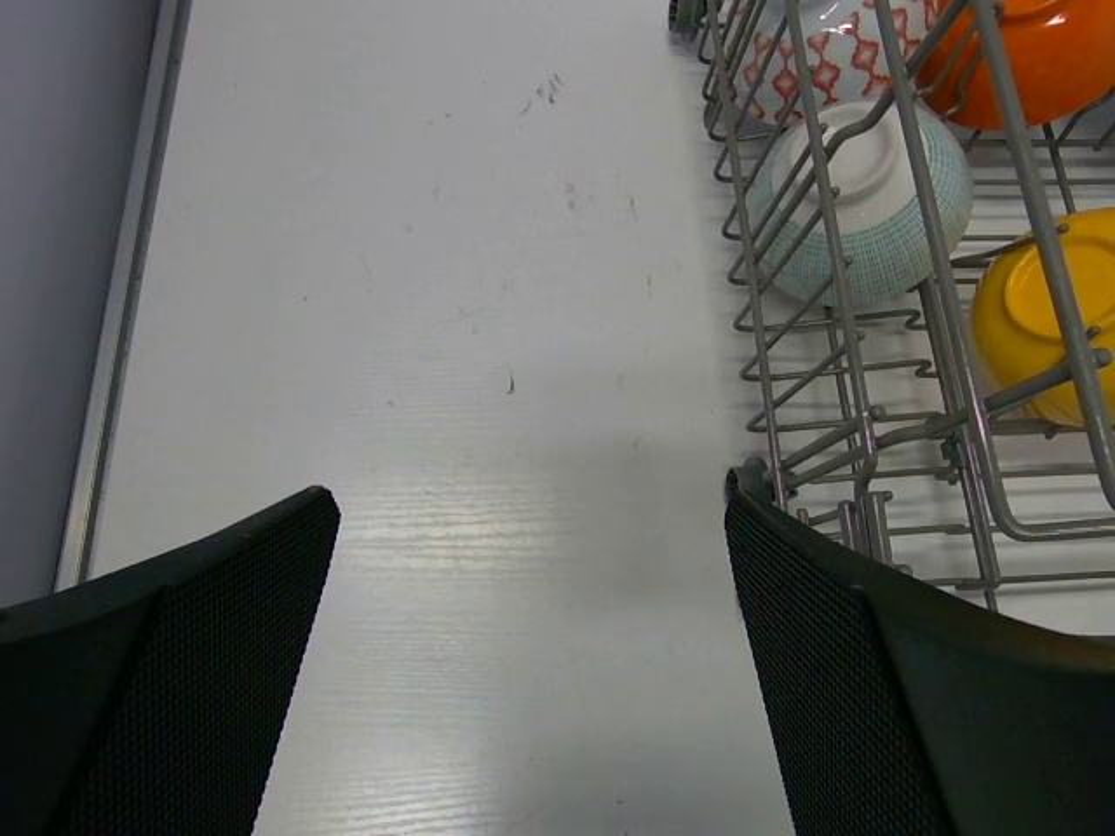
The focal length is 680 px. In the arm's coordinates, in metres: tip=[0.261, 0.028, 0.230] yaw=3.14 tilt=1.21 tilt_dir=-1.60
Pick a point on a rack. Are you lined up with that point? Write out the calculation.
Rack: at (919, 465)
Where the gripper would land if lowered vertically: (519, 592)
Error right in the image ≈ 0.223 m
Error up in the image ≈ 0.071 m
Image right, in the arm's axes = (cos(yaw), sin(yaw)) = (cos(3.14), sin(3.14)) = (-1.000, 0.002)
Image up, in the arm's axes = (-sin(yaw), cos(yaw)) = (-0.002, -1.000)
Move = error right * image right + error up * image up = 0.223 * (-1.000, 0.002) + 0.071 * (-0.002, -1.000) = (-0.223, -0.071) m
Goal = tip + move = (0.261, 0.028) + (-0.223, -0.071) = (0.038, -0.043) m
Length of the move = sqrt((-0.223)^2 + (-0.071)^2) = 0.234 m
Lined up (within 0.02 m)? 0.234 >= 0.02, so no
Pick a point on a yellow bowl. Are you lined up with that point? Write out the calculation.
Yellow bowl: at (1016, 330)
Where the gripper would land if lowered vertically: (519, 592)
Error right in the image ≈ 0.239 m
Error up in the image ≈ 0.120 m
Image right, in the arm's axes = (cos(yaw), sin(yaw)) = (cos(3.14), sin(3.14)) = (-1.000, 0.002)
Image up, in the arm's axes = (-sin(yaw), cos(yaw)) = (-0.002, -1.000)
Move = error right * image right + error up * image up = 0.239 * (-1.000, 0.002) + 0.120 * (-0.002, -1.000) = (-0.239, -0.120) m
Goal = tip + move = (0.261, 0.028) + (-0.239, -0.120) = (0.022, -0.092) m
Length of the move = sqrt((-0.239)^2 + (-0.120)^2) = 0.267 m
Lined up (within 0.02 m)? 0.267 >= 0.02, so no
